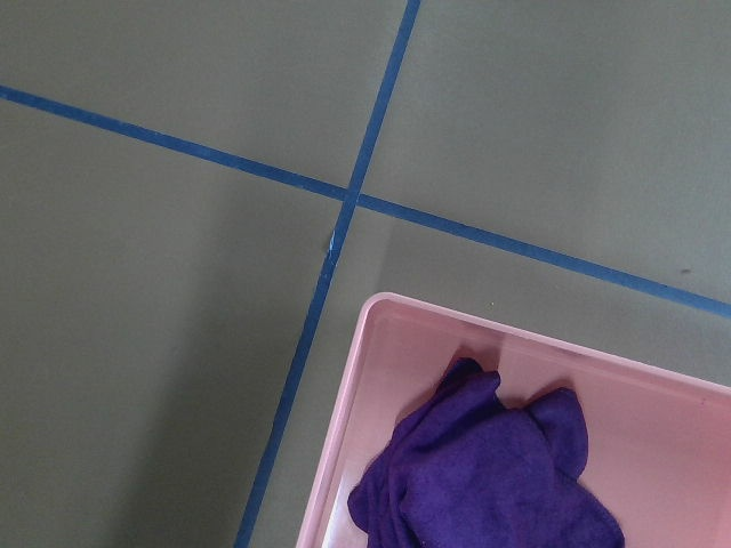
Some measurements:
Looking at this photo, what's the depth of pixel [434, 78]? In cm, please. approx. 42cm
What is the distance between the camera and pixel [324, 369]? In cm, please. approx. 40cm
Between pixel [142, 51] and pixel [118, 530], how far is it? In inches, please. approx. 15in
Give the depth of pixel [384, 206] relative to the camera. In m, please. approx. 0.41m
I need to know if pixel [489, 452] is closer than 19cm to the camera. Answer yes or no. no
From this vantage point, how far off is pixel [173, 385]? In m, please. approx. 0.40m
